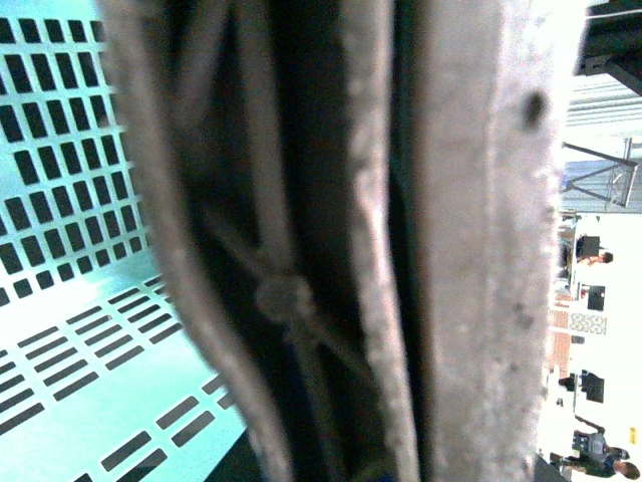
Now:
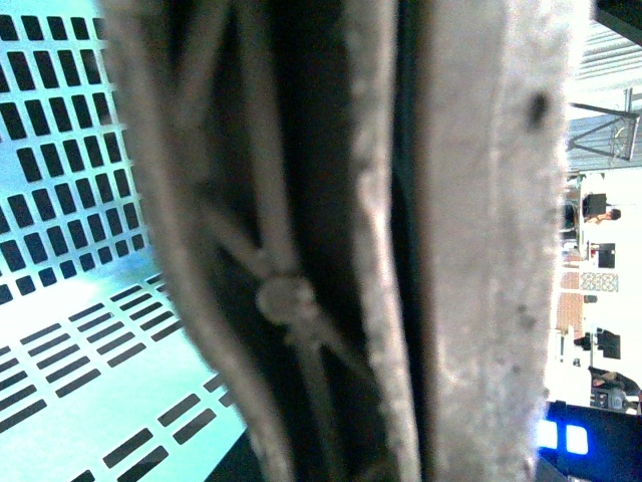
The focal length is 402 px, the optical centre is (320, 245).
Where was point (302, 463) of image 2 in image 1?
on the gripper
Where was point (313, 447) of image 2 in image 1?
on the gripper
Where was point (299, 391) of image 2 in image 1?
on the gripper
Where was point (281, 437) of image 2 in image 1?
on the gripper
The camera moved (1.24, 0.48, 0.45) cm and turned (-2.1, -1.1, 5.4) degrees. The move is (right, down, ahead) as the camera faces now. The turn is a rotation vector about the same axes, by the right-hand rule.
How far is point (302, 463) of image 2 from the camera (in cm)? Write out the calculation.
Same point in image 1: it moves with the camera, so can't triangulate
Estimated depth ≈ 5.9 cm
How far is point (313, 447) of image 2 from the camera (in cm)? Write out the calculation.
Same point in image 1: it moves with the camera, so can't triangulate
Estimated depth ≈ 6.1 cm
